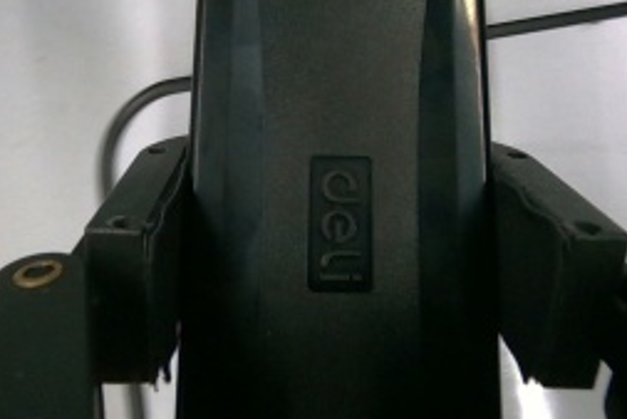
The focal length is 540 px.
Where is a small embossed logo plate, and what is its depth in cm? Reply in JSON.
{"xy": [338, 207], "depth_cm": 7.7}
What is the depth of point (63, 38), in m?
0.12
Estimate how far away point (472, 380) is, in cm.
7.4
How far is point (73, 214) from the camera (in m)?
0.12
